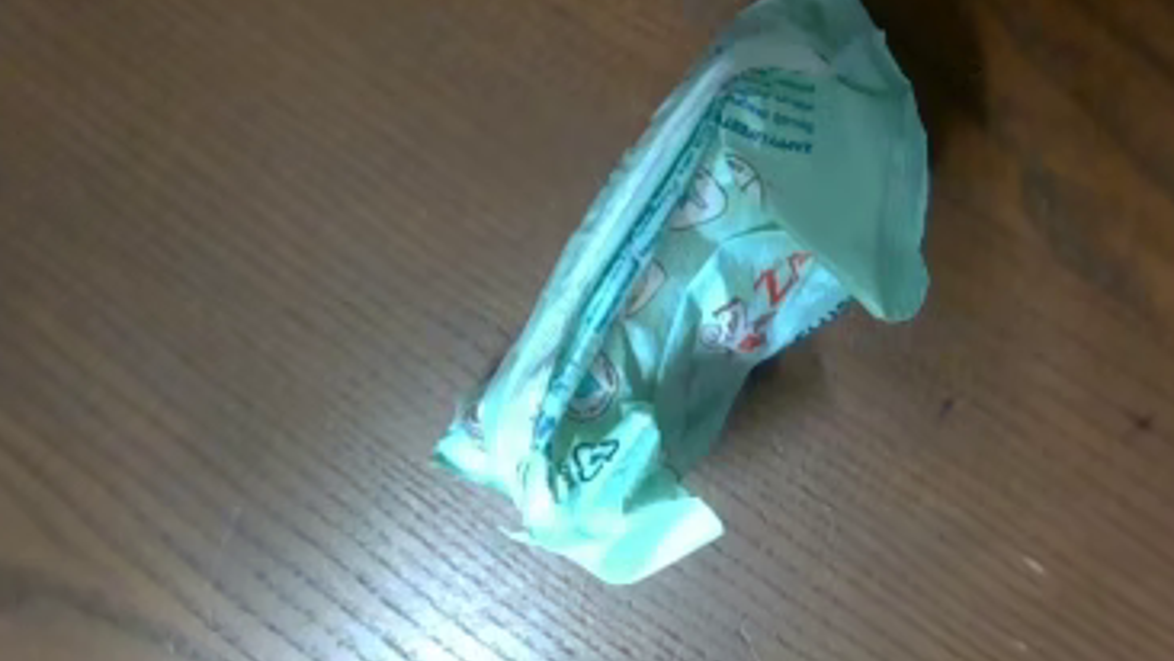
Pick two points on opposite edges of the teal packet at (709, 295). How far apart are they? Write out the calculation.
True span ≈ 9.7 cm
Opposite edges: (520, 509), (903, 77)
Apparent span = sqrt((903 - 520)^2 + (509 - 77)^2) = 577 px
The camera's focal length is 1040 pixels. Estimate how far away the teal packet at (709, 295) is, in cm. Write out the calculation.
Depth = focal length * true span / apparent span = 1040 * 9.7 / 577 = 17.5 cm
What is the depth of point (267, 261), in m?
0.230
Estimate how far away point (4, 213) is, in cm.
23.9
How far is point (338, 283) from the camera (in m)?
0.228
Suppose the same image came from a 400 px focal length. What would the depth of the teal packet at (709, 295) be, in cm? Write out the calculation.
Depth = focal length * true span / apparent span = 400 * 9.7 / 577 = 6.7 cm
